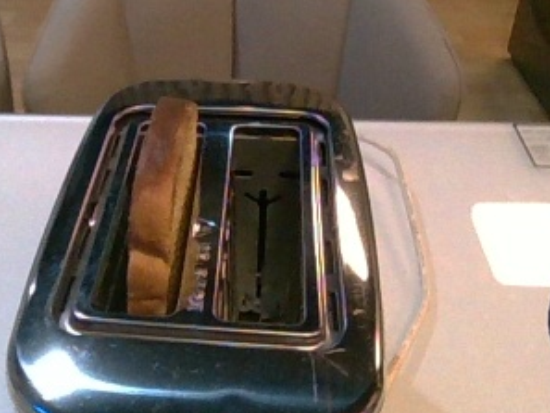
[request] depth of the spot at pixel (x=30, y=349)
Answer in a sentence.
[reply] The spot at pixel (x=30, y=349) lies at roughly 28.3 centimetres from the camera.
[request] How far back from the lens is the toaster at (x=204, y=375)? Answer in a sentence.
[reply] The camera sees the toaster at (x=204, y=375) at a depth of 27.7 centimetres.
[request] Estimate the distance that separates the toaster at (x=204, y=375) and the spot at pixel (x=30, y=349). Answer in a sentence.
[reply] The distance from the toaster at (x=204, y=375) to the spot at pixel (x=30, y=349) is 6.9 centimetres.
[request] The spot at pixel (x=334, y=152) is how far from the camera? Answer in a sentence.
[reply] From the lens, the spot at pixel (x=334, y=152) is about 39.2 centimetres away.
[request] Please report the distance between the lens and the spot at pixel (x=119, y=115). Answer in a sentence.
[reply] The depth at the spot at pixel (x=119, y=115) is 41.1 centimetres.
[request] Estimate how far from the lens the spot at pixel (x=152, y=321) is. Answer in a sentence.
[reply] The depth of the spot at pixel (x=152, y=321) is 29.5 centimetres.
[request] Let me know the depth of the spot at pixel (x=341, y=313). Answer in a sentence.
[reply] From where the picture was taken, the spot at pixel (x=341, y=313) is about 30.7 centimetres away.
